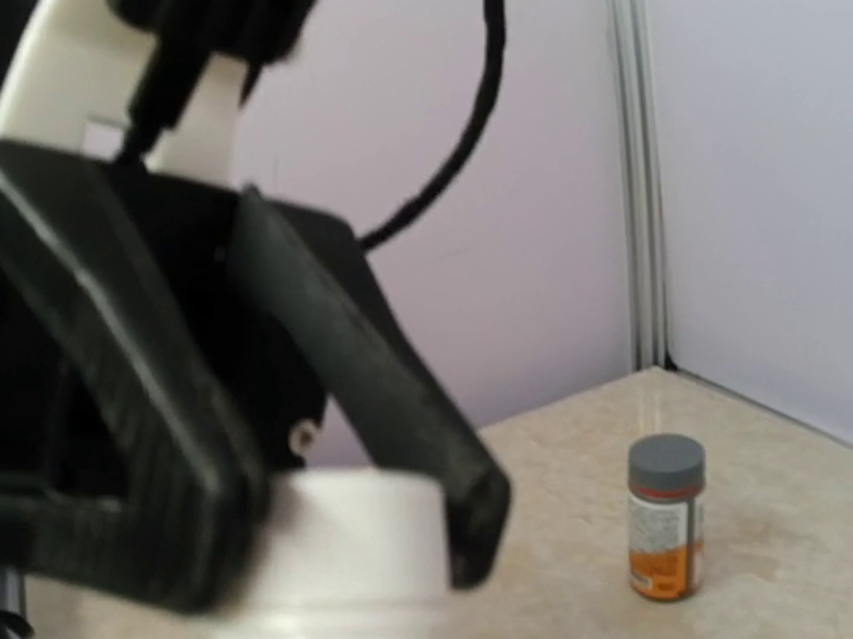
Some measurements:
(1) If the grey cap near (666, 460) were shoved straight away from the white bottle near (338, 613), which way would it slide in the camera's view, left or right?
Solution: right
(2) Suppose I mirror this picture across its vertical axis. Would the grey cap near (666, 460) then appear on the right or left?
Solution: left
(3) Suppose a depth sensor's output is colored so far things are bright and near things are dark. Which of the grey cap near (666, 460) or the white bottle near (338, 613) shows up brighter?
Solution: the grey cap
